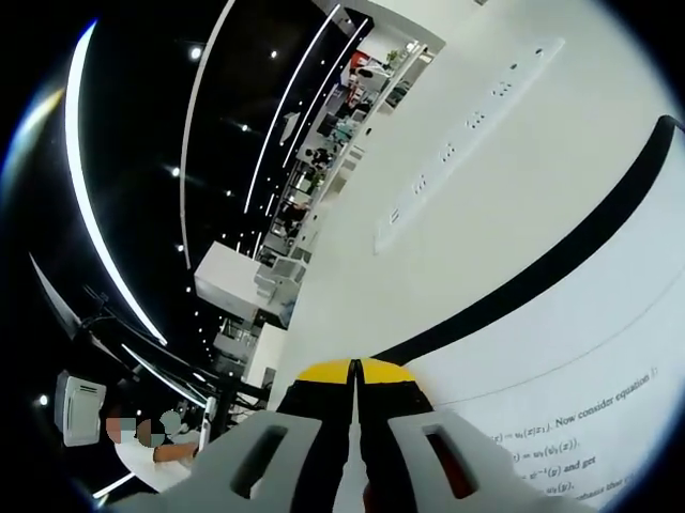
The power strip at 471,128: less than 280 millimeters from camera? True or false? True
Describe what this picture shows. A tilted fisheye view from a gripper over a pale table in a large office with a dark ceiling and bright linear lights.
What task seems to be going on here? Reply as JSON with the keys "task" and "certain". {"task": "a gripper is working at a table with a power strip and a printed page on it, perhaps about to handle one of them", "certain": false}
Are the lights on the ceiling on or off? They are on.
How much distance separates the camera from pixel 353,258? Approx. 269 millimeters
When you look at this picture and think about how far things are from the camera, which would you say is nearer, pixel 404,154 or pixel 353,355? Pixel 353,355
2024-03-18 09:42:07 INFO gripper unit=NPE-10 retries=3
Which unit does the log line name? NPE-10
